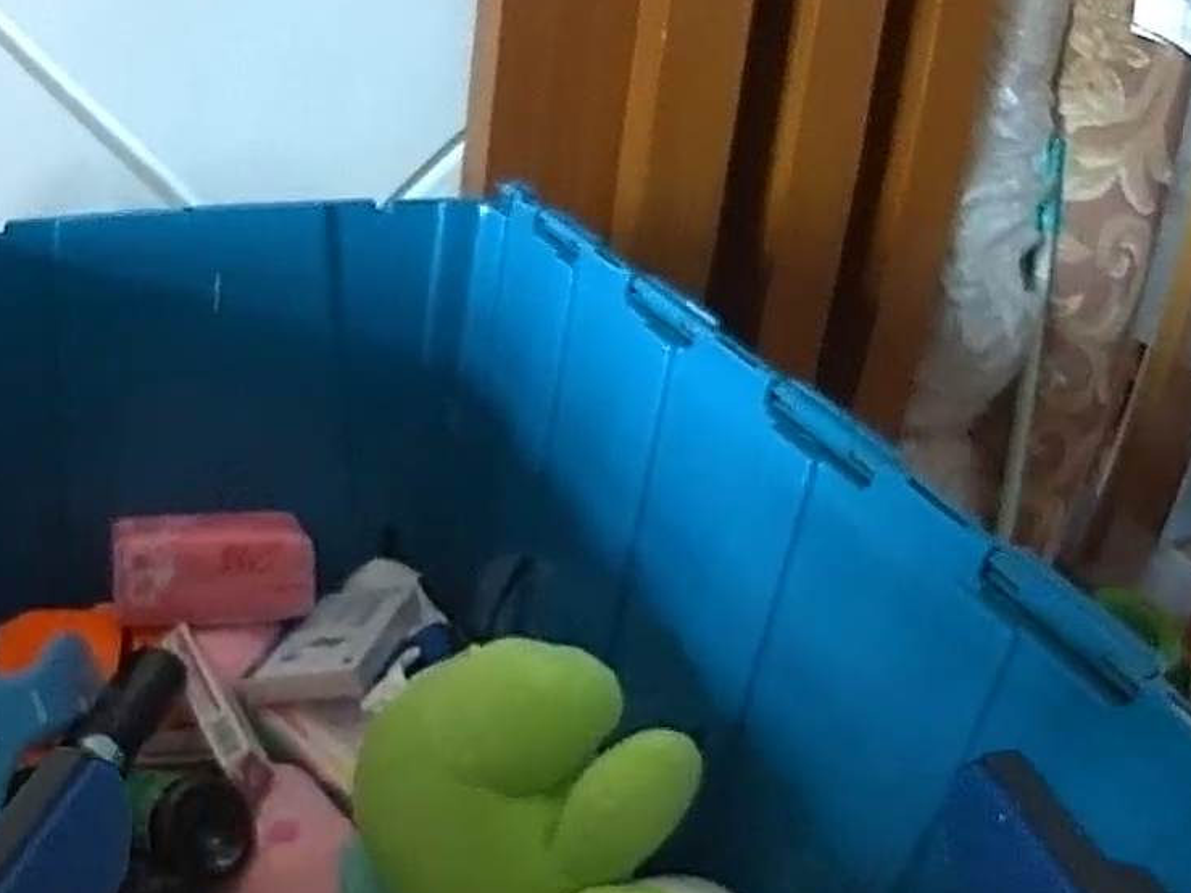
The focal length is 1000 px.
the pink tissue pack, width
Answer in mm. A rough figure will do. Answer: 62 millimetres
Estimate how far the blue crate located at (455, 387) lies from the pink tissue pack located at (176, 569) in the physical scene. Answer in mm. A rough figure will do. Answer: 208 millimetres
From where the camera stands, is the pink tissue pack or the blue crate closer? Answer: The pink tissue pack
